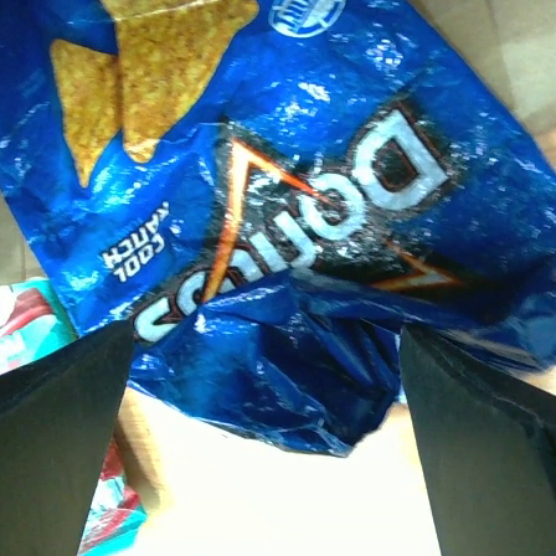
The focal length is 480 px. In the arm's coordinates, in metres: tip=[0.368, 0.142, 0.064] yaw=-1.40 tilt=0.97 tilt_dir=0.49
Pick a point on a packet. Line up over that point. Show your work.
Packet: at (197, 142)
Spot straight below the gripper: (292, 330)
Gap right in the image ~ -0.039 m
Gap up in the image ~ 0.072 m
Image right, in the arm's axes = (cos(yaw), sin(yaw)) = (cos(-1.40), sin(-1.40)) = (0.170, -0.985)
Image up, in the arm's axes = (-sin(yaw), cos(yaw)) = (0.985, 0.170)
Move = gap right * image right + gap up * image up = -0.039 * (0.170, -0.985) + 0.072 * (0.985, 0.170) = (0.064, 0.051) m
Target = tip + move = (0.368, 0.142) + (0.064, 0.051) = (0.432, 0.193) m
Distance to move = sqrt(0.064**2 + 0.051**2) = 0.082 m
Lined up before the move (within 0.02 m)? 0.082 >= 0.02, so no
